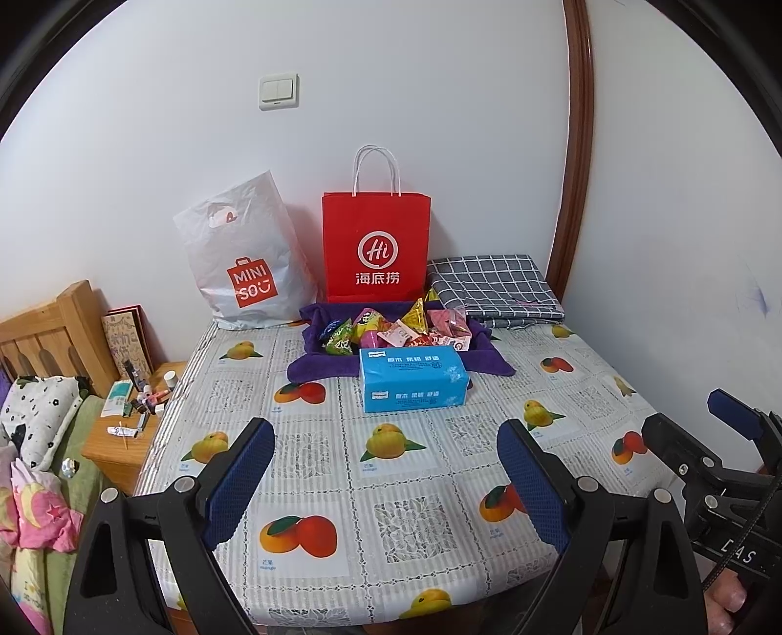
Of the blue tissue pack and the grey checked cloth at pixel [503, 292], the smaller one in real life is the blue tissue pack.
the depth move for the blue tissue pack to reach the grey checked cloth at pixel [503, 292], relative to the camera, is farther
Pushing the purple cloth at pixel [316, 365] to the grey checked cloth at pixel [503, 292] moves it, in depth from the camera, farther
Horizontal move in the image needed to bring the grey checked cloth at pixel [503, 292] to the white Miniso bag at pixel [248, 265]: left.
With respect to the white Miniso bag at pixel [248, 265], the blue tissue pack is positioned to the right in the frame.
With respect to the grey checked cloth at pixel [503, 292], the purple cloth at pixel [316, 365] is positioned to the left in the frame.
